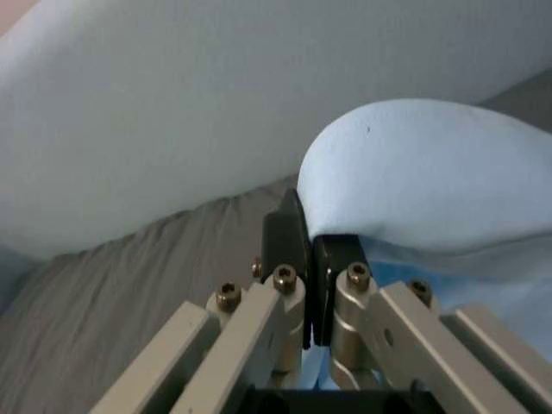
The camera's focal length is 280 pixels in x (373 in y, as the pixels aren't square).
Prompt: From this vantage point, how far off is the spot at pixel (291, 314), in millimetres? Tell me briefly.
Response: 94 mm or so.

Prompt: What depth does the camera see the spot at pixel (81, 49) at, in millimetres? Tell me briefly.
Response: I'd estimate 461 mm.

Prompt: Which is the more faraway one, the spot at pixel (175, 216) or the spot at pixel (346, 366)? Tell me briefly.
Response: It's the spot at pixel (175, 216).

Prompt: Say the depth of the spot at pixel (128, 235). (Unit: millimetres) Tell me briefly.
Response: 710 mm, roughly.

Prompt: Checking: how far is the spot at pixel (203, 123) from my camera right now, in millimetres? Tell me briefly.
Response: Roughly 518 mm from the viewpoint.

Prompt: At what distance from the camera does the spot at pixel (207, 147) appear, in millimetres? Tell me briefly.
Response: Somewhere near 546 mm.

